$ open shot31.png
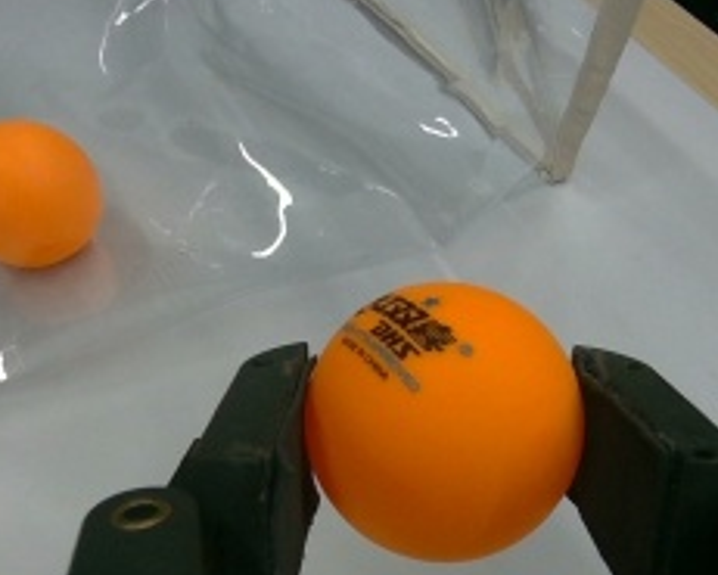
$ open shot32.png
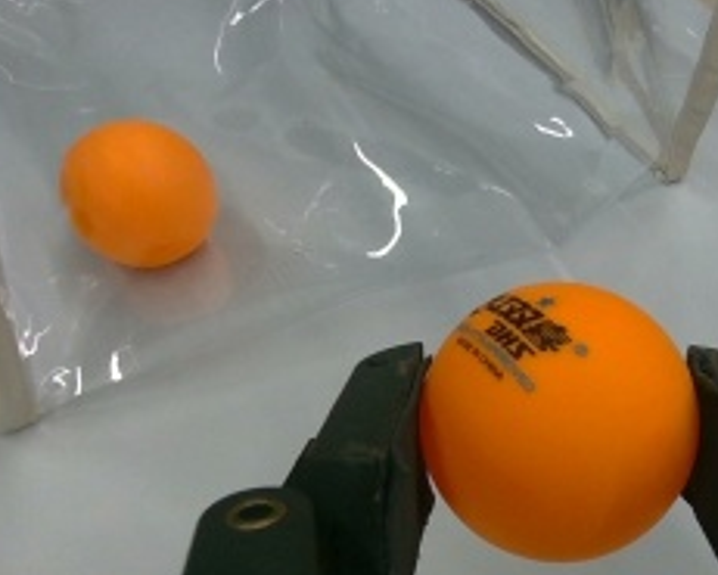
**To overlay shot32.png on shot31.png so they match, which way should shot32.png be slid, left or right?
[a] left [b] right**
[a]

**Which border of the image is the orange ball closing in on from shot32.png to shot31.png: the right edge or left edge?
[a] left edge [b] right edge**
[a]

